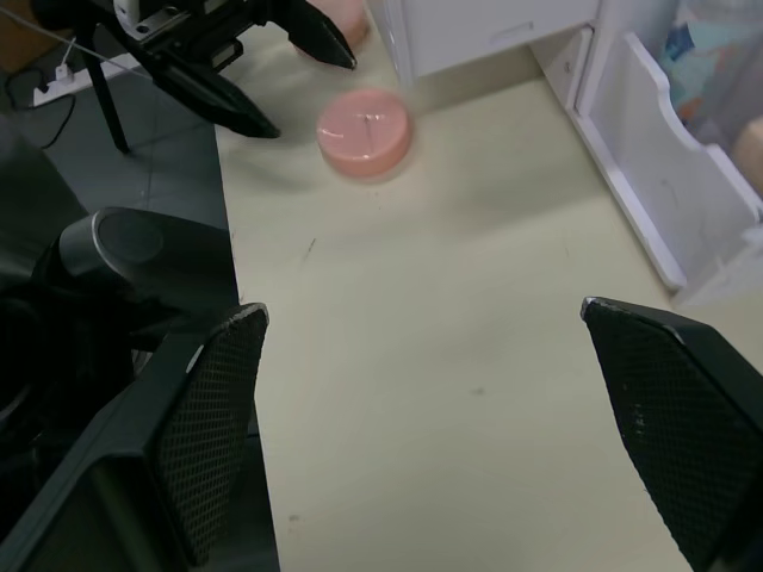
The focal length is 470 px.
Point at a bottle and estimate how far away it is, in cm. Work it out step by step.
Location: (713, 32)
Endpoints: (674, 26), (732, 69)
Span in pixels = √((732 − 674)² + (69 − 26)²) = 72 px
True span ≈ 2.8 cm
Depth = focal length × true span / span in pixels = 470 × 2.8 / 72 = 18.3 cm
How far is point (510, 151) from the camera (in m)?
0.261
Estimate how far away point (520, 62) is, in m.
0.286
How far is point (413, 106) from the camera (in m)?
0.286
